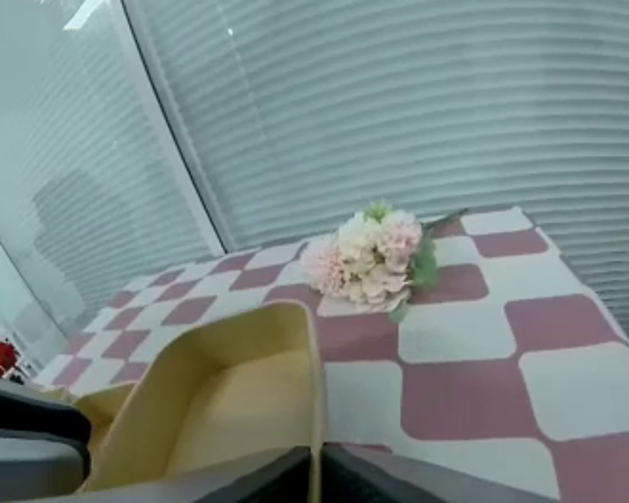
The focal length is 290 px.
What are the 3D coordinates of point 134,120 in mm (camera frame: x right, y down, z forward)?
(-355, -270, 516)

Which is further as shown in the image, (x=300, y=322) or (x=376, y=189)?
(x=376, y=189)

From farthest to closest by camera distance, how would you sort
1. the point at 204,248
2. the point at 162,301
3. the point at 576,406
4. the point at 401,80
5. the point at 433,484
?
the point at 204,248 > the point at 162,301 > the point at 401,80 > the point at 576,406 > the point at 433,484

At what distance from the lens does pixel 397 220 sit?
240 mm

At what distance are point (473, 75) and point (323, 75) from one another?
21.8 cm

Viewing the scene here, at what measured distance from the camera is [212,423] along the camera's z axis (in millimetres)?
148

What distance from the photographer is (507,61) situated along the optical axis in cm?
33.6

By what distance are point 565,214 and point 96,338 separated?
2.758 ft

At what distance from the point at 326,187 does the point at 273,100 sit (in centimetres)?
16.9

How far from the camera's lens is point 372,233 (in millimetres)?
248

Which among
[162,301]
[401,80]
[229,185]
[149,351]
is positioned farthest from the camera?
[229,185]

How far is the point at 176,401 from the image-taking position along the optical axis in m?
0.158

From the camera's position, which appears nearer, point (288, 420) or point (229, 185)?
point (288, 420)

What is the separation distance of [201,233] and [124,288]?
0.251m

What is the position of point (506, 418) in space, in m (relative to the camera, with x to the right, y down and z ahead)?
(0.118, 0.098, 0.136)

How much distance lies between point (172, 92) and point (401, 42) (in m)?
0.395

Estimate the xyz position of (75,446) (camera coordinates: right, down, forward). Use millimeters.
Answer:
(-101, 76, 82)

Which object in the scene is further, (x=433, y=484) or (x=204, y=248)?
(x=204, y=248)

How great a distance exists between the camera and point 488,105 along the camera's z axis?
14.64 inches

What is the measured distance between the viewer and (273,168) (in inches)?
20.06

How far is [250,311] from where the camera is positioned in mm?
177

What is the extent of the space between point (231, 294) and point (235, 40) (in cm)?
40.6

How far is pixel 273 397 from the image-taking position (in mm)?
151
